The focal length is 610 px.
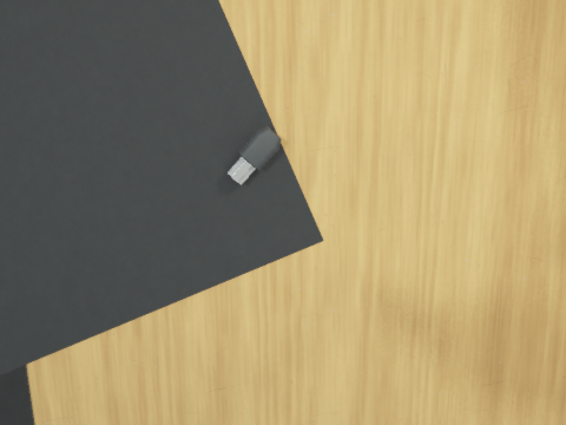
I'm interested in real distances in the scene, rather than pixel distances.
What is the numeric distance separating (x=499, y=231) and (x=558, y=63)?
115 millimetres

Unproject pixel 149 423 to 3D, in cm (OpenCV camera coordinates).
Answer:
(-10.0, 15.8, 45.1)

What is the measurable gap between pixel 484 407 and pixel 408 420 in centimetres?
5.6

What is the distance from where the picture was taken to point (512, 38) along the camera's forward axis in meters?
0.38

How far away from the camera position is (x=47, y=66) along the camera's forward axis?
381mm

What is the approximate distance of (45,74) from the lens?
38.3 cm

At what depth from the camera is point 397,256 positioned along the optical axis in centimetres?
42.0

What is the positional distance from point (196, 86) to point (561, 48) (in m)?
0.23

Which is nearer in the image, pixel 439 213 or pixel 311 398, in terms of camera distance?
pixel 439 213

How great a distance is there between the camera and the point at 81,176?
1.313 ft

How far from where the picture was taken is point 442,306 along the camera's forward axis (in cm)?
43.0

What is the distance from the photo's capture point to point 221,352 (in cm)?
43.7

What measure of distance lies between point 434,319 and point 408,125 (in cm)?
14.0

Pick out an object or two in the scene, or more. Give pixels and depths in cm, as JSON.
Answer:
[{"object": "plug", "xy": [255, 154], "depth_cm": 38.5}]

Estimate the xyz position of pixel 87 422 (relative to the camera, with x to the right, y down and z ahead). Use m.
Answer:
(-0.146, 0.157, 0.450)

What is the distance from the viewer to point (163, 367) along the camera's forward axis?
439 mm
